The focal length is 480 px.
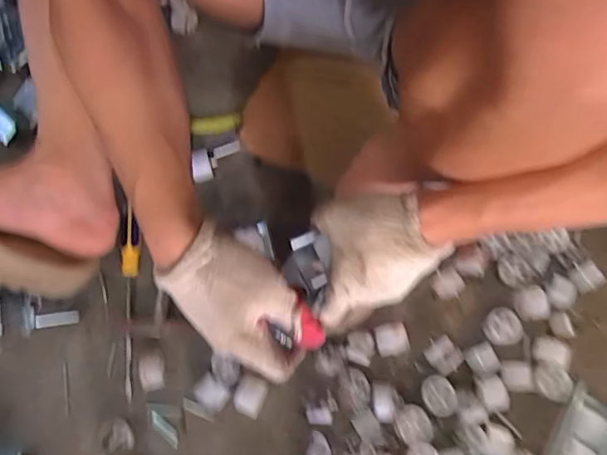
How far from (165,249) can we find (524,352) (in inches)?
17.25

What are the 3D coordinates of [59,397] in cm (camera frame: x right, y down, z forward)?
(-27.3, 19.0, 54.2)

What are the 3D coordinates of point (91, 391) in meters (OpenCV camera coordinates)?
(-0.239, 0.185, 0.547)

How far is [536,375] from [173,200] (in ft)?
1.460

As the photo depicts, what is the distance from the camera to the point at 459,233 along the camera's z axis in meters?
0.352

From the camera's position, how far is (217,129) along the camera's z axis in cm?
64.1

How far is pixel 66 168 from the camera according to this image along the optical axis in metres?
0.517

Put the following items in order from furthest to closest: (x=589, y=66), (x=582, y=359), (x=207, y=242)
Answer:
(x=582, y=359)
(x=207, y=242)
(x=589, y=66)

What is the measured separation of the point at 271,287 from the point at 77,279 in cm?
29.9

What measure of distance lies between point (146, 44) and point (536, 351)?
1.699 feet

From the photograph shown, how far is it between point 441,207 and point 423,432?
290 millimetres

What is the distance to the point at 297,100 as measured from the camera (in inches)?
25.47

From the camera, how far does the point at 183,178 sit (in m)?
0.360

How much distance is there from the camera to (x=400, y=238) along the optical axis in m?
0.366

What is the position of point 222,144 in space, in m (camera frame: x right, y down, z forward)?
(-0.107, -0.110, 0.637)

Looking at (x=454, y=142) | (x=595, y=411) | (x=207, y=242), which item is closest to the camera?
(x=454, y=142)

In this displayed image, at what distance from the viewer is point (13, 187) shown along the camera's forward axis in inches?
19.80

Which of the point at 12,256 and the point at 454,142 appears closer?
the point at 454,142

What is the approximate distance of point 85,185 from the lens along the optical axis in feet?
1.719

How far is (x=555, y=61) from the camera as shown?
200 mm

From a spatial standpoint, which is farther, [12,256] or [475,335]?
[475,335]

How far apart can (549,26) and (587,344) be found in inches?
19.72

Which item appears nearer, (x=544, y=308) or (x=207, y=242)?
(x=207, y=242)
